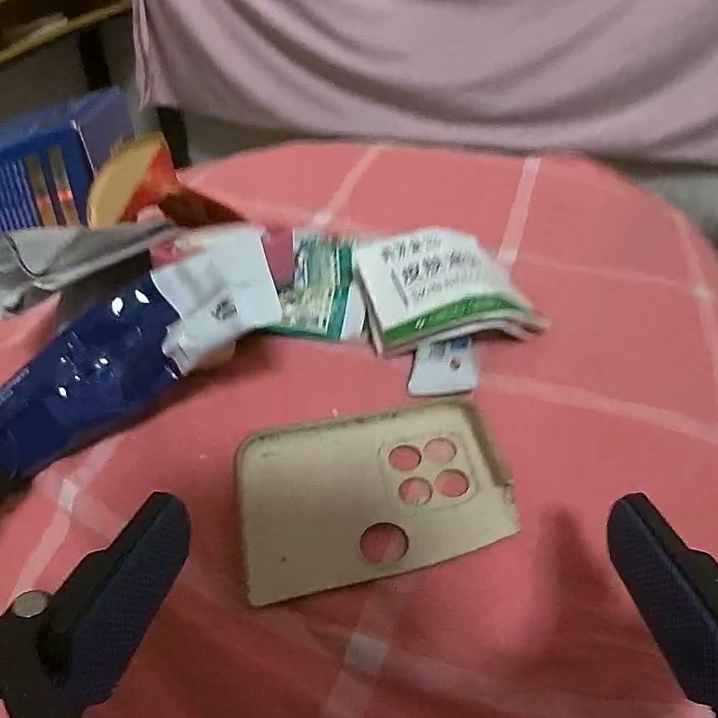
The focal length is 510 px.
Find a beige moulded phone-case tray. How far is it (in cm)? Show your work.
Position in the image: (315, 509)
Opposite edges: (239, 524), (504, 464)
Size in pixels = sqrt((504 - 239)**2 + (524 - 464)**2) = 272 px
Real size ~ 7.5 cm
Depth = focal length * real size / size in pixels = 510 * 7.5 / 272 = 14.1 cm
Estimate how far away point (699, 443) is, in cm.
14.6
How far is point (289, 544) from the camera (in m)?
0.123
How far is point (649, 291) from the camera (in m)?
0.214
